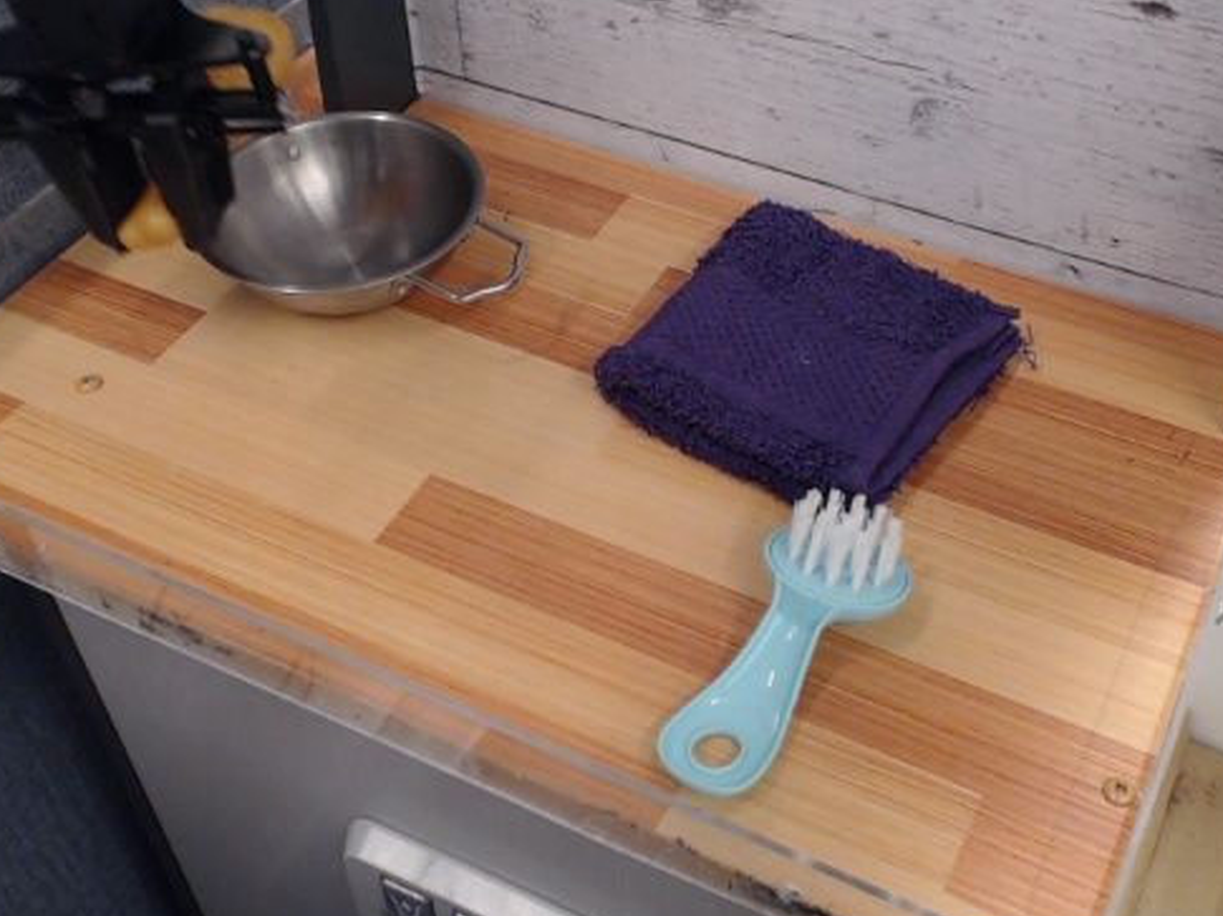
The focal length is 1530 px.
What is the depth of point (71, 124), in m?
0.451
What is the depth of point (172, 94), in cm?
44.4
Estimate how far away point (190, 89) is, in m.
0.445
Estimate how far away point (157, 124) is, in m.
0.441
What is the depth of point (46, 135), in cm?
44.8
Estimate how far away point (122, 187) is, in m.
0.481
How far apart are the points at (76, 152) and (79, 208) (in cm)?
2.1
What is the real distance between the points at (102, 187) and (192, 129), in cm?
4.3
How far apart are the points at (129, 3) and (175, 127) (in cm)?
3.6
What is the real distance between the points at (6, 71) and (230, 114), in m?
0.063
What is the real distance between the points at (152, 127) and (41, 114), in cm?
3.4
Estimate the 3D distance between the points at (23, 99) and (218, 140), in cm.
5.6
